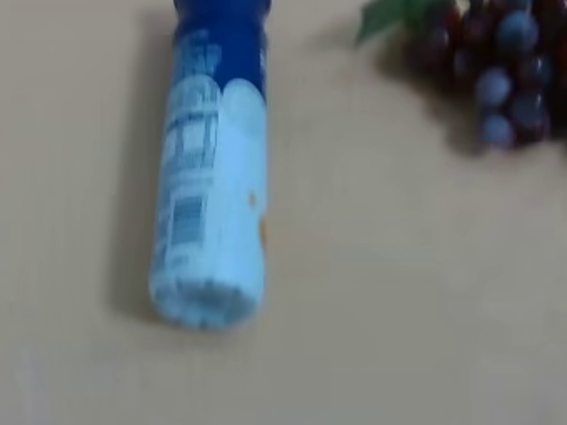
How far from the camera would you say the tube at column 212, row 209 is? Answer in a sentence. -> By my estimate, the tube at column 212, row 209 is 42.6 centimetres from the camera.
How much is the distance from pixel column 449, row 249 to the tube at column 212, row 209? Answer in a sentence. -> distance from pixel column 449, row 249 to the tube at column 212, row 209 is roughly 12.0 centimetres
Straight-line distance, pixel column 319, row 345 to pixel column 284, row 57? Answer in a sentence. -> Measured in 3D, the distance from pixel column 319, row 345 to pixel column 284, row 57 is 16.2 centimetres.
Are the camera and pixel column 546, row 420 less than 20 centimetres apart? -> No
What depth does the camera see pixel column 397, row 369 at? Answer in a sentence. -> Measured from the camera, pixel column 397, row 369 is 44.6 centimetres away.
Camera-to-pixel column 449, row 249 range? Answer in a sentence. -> The photo places pixel column 449, row 249 at a depth of 47.8 centimetres.
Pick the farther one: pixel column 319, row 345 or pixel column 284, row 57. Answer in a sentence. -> Between pixel column 319, row 345 and pixel column 284, row 57, the object deeper in the scene is pixel column 284, row 57.
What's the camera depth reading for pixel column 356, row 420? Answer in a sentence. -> The distance between the camera and pixel column 356, row 420 comes out to 43.3 centimetres.
